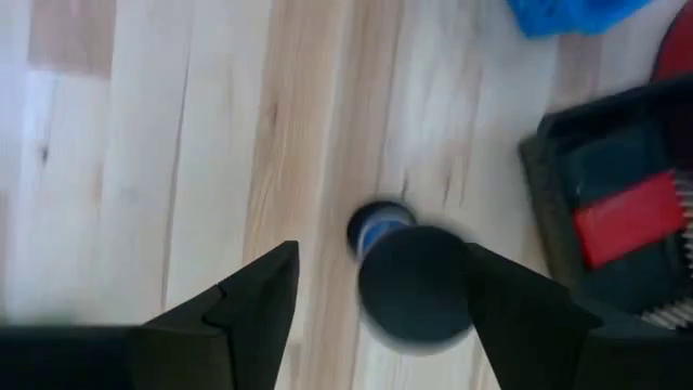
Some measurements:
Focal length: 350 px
**Identify whether the red block is left or right of the gripper in the image. Reply in plain English.**
From what I can see, right.

**Approach-axis distance from fingertips to the red block, please. Round it. Reply in plain English.**
Something like 0.09 m.

